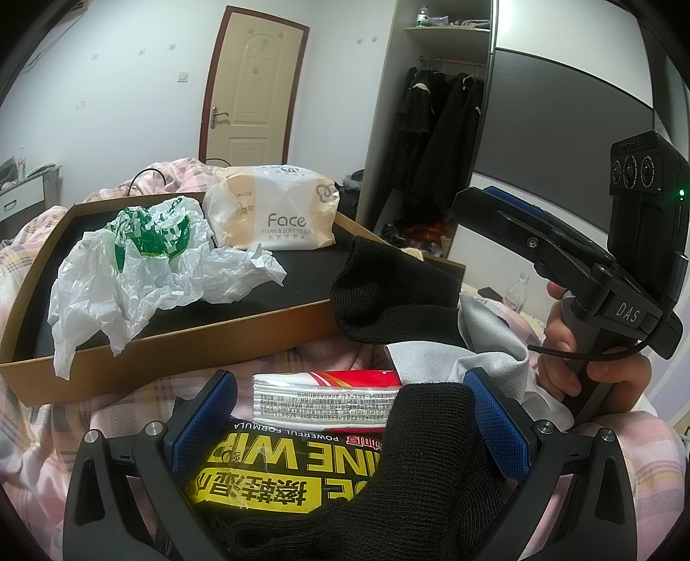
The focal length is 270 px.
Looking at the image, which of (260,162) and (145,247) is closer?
(145,247)

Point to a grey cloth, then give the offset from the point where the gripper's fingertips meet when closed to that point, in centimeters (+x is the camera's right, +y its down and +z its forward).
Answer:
[492,362], offset (6.3, -0.4, -3.0)

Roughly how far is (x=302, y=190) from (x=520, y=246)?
223 mm

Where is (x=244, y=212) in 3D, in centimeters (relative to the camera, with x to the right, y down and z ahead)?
(-9.8, -7.5, 23.0)

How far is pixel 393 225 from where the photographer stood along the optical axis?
1.52 metres

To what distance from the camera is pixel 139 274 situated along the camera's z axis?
100 millimetres

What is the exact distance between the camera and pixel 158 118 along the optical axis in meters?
1.28

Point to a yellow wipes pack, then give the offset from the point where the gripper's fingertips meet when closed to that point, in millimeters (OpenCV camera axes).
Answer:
(268,470), offset (-25, 21, -64)

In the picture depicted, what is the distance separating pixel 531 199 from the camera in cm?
75.6

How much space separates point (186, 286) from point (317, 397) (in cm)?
9.2

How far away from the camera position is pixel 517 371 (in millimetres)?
95

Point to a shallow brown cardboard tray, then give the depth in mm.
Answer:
[181,340], 103 mm

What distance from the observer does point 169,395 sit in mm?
100

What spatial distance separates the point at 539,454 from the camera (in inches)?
1.91

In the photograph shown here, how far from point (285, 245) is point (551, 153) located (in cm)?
98.3

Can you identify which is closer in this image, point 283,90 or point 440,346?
point 440,346

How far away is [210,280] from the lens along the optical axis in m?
0.14

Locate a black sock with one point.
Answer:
[426, 465]

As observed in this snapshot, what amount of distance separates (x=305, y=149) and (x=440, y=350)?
8.259ft

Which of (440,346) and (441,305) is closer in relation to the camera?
(440,346)

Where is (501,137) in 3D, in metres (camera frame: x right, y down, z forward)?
(0.587, -0.592, 0.762)
